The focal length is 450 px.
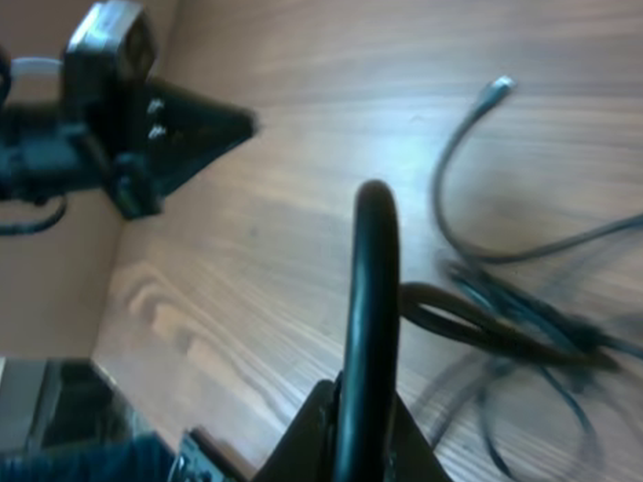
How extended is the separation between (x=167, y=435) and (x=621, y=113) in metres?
0.73

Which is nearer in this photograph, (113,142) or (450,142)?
(113,142)

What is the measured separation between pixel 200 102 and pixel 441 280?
10.35 inches

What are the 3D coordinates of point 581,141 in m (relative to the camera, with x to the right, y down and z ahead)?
(0.214, -0.082, 0.348)

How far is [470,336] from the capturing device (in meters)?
0.38

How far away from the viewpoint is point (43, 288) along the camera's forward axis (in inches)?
33.57

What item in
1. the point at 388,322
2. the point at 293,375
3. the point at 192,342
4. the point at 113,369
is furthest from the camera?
the point at 113,369

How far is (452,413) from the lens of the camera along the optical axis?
1.298 feet

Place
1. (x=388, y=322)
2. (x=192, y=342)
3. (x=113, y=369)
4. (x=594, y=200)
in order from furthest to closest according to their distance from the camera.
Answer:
(x=113, y=369), (x=192, y=342), (x=594, y=200), (x=388, y=322)

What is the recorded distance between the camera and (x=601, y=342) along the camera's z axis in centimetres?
32.0

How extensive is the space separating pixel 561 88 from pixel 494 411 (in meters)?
0.28

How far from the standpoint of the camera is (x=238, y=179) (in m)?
0.68

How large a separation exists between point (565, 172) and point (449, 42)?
19.1 cm

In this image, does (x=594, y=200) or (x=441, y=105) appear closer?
(x=594, y=200)

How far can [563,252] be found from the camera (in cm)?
34.7

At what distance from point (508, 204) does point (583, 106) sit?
9.9 cm

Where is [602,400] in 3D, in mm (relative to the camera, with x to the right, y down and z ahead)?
(210, 119, 315)

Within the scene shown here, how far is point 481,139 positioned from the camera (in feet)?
1.35

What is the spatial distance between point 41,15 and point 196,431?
2.346ft

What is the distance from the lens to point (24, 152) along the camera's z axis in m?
0.27

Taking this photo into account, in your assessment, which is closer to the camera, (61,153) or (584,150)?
(61,153)

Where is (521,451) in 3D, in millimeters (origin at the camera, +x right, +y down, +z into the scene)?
(163, 171, 350)

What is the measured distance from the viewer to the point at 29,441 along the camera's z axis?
7.120 feet
